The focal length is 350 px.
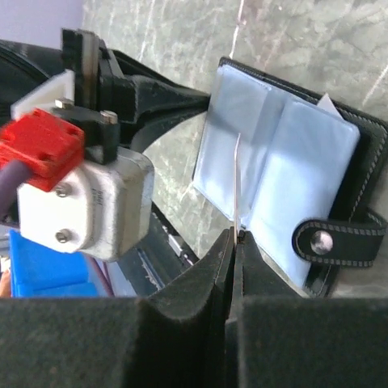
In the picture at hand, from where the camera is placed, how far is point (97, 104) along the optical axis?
0.582ft

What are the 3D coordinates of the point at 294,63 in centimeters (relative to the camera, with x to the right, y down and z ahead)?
(5.9, -7.7, 19.9)

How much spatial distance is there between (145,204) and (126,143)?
2.25 inches

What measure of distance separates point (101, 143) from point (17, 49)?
0.331ft

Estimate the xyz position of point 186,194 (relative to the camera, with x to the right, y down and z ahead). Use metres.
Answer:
(-0.006, 0.000, 0.331)

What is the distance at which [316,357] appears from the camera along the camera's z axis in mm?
28

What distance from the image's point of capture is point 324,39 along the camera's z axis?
7.06 inches

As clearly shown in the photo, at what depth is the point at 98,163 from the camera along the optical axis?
0.130 meters

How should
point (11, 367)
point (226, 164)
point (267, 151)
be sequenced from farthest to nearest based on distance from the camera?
point (226, 164), point (267, 151), point (11, 367)

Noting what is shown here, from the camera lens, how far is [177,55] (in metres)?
0.334

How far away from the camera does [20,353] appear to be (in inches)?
1.29

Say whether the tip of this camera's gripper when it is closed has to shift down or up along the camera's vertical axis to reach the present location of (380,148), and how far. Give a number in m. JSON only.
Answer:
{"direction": "up", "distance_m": 0.039}

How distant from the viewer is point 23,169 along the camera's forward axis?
0.357 ft

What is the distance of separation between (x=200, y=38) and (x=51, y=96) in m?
0.172

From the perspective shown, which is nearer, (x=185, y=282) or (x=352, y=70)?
(x=185, y=282)

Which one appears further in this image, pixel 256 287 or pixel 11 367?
pixel 256 287

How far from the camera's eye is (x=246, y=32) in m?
0.240

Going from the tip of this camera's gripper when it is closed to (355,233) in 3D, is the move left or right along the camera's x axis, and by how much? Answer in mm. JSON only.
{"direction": "right", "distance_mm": 54}

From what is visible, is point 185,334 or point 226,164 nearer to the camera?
point 185,334

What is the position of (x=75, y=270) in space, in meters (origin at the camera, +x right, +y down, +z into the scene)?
(-0.209, 0.138, 0.673)

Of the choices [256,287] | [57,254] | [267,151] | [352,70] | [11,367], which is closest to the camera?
[11,367]

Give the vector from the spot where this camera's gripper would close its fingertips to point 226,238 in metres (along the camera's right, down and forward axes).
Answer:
(-0.006, -0.002, -0.019)

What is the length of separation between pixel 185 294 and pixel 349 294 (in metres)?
0.127

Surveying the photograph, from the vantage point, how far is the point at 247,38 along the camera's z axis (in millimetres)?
239

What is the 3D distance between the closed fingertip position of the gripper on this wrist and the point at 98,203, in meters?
0.056

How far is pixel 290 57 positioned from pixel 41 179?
15.7cm

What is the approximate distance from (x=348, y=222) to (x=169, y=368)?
0.130m
